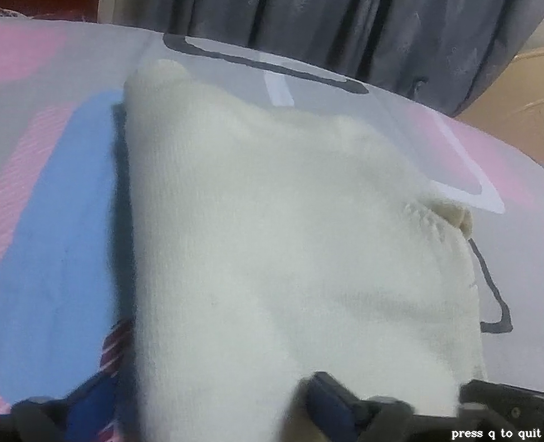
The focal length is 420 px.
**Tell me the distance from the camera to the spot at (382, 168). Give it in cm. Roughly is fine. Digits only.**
25

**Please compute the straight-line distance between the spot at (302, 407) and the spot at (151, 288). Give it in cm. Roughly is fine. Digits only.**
7

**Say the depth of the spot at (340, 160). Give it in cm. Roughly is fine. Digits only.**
24

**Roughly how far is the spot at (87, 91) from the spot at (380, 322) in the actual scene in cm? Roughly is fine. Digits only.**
27

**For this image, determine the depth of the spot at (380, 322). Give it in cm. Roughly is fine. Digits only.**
17

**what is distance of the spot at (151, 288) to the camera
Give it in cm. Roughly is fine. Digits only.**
14

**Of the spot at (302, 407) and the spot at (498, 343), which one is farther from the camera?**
spot at (498, 343)

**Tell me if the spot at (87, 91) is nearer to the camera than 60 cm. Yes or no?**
yes

